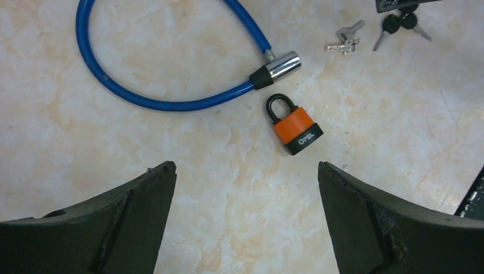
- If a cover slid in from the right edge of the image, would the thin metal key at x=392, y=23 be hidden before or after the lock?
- before
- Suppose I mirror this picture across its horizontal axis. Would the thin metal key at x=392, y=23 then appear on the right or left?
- right
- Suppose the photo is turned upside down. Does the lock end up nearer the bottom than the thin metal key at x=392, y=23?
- no
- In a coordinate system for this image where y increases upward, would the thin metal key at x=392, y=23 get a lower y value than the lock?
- no
